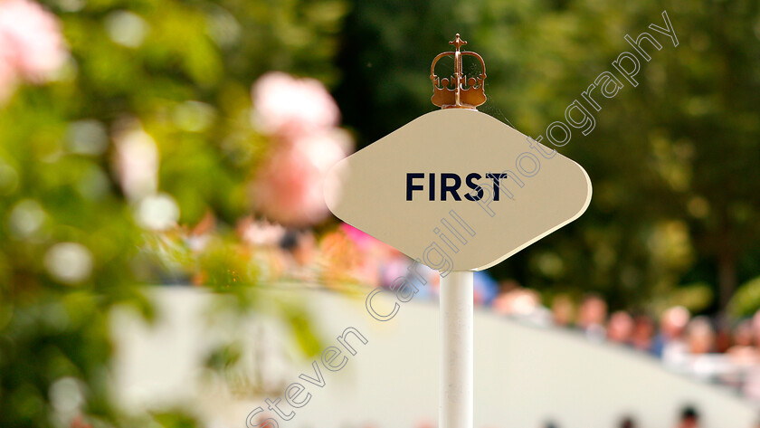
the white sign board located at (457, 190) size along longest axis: 0.45 m.
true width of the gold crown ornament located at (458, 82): 0.09 m.
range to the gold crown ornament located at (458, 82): 2.05 m.
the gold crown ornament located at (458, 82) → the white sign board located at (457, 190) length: 0.19 m.
